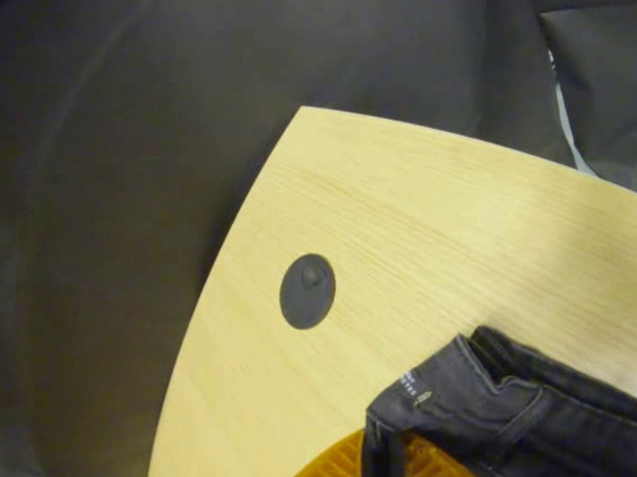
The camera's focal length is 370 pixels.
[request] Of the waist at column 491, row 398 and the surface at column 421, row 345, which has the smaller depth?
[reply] waist at column 491, row 398
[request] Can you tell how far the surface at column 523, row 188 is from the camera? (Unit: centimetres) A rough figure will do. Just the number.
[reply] 16
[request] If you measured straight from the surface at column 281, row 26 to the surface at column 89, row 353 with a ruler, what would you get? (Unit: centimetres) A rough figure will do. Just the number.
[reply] 38
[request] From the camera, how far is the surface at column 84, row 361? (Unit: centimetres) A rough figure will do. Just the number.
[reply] 28
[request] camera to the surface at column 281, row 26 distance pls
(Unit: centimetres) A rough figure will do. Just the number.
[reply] 28
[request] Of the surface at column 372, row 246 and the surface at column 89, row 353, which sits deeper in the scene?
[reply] surface at column 89, row 353
